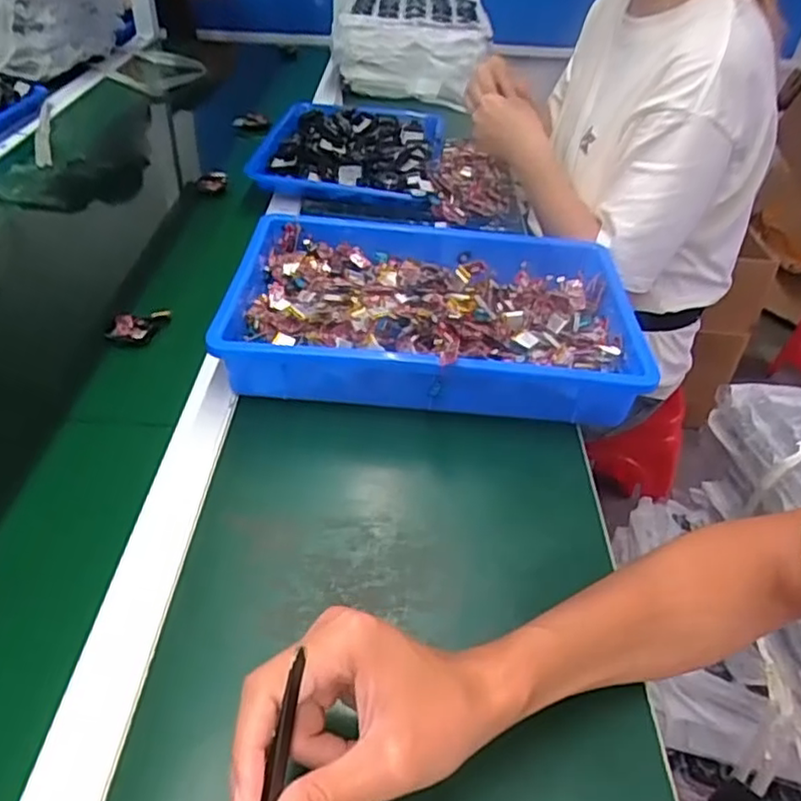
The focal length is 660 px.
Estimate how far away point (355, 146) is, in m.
0.950
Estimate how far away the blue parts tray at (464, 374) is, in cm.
64.8
